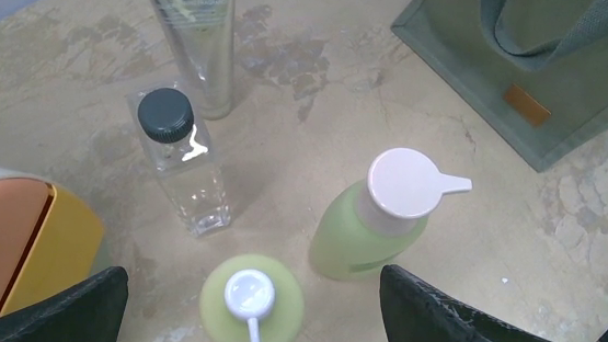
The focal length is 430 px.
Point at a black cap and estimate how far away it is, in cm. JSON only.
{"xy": [164, 112], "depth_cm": 27.9}
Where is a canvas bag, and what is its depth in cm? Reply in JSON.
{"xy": [513, 19], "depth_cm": 35.5}
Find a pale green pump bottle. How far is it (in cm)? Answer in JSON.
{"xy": [378, 216], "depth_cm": 27.3}
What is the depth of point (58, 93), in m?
0.488
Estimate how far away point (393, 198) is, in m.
0.261
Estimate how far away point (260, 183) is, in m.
0.458
